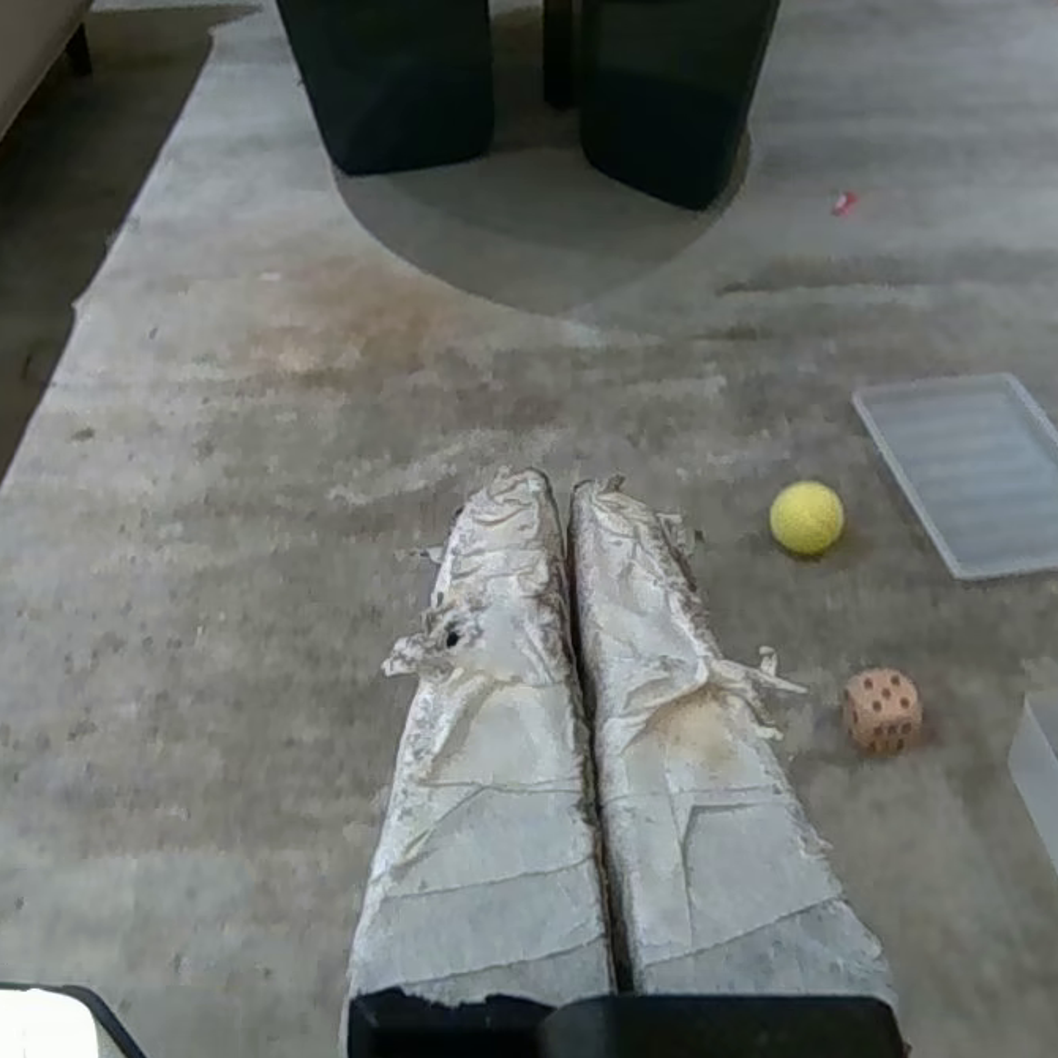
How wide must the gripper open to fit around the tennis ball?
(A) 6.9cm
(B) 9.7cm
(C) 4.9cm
(A) 6.9cm
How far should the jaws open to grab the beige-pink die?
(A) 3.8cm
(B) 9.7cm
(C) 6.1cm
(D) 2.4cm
(C) 6.1cm
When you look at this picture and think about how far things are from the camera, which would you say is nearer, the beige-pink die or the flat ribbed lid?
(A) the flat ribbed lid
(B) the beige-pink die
(B) the beige-pink die
